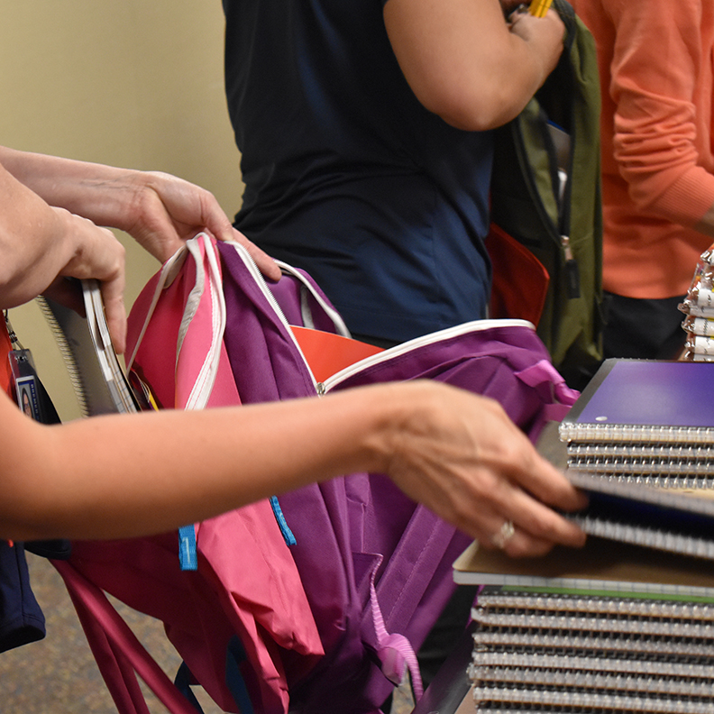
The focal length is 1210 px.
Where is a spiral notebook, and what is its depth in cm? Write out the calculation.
Pixel: (89, 351)
Opposite edges: (68, 282), (113, 412)
Apparent size = √((113 − 68)² + (412 − 282)²) = 138 px
Real size ≈ 13.8 cm
Distance from the camera = focal length × real size ÷ apparent size = 1210 × 13.8 ÷ 138 = 121.0 cm
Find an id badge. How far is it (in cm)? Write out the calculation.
Pixel: (26, 383)
Opposite edges: (17, 350), (36, 420)
Apparent size = √((36 − 17)² + (420 − 350)²) = 73 px
Real size ≈ 7.2 cm
Distance from the camera = focal length × real size ÷ apparent size = 1210 × 7.2 ÷ 73 = 119.3 cm
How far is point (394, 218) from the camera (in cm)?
150.3
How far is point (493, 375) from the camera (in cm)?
133.1
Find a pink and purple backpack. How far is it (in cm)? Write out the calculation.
Pixel: (308, 544)
Opposite edges: (247, 713), (334, 309)
Apparent size = √((334 − 247)² + (713 − 309)²) = 413 px
Real size ≈ 42.5 cm
Distance from the camera = focal length × real size ÷ apparent size = 1210 × 42.5 ÷ 413 = 124.5 cm
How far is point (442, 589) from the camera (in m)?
1.300
